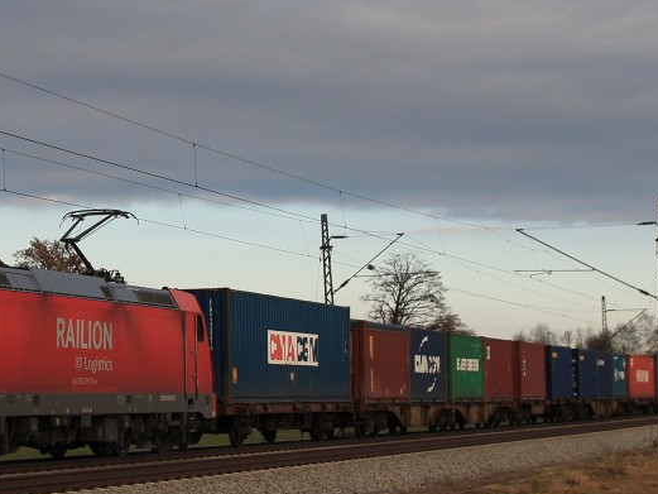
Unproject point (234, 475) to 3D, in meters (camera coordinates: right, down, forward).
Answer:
(-1.85, 4.43, 25.66)

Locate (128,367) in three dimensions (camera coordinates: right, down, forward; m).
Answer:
(-4.62, 2.78, 30.23)

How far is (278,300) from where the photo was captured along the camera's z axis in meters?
39.4

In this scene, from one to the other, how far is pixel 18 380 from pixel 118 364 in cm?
439

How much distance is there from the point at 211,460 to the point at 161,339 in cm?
435

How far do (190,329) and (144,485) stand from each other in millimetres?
10605

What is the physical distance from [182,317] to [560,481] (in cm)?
1049

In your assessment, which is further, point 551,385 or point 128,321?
point 551,385

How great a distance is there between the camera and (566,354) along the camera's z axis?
6808cm

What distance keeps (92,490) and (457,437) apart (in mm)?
23902

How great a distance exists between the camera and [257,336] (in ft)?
123

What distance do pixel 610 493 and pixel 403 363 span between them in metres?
23.1

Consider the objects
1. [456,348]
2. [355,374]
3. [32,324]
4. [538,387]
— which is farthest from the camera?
[538,387]

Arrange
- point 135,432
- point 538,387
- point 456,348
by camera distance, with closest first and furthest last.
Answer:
point 135,432 → point 456,348 → point 538,387

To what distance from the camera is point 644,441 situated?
46.9 meters

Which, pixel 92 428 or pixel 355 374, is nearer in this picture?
pixel 92 428

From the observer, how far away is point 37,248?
64.9 meters

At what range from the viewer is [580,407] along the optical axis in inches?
2804

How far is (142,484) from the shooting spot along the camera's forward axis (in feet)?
76.3

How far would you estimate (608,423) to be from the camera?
6507 cm

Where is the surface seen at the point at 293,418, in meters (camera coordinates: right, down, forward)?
(-1.12, 5.30, 41.00)

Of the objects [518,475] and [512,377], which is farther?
[512,377]

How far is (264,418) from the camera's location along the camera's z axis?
39739 mm
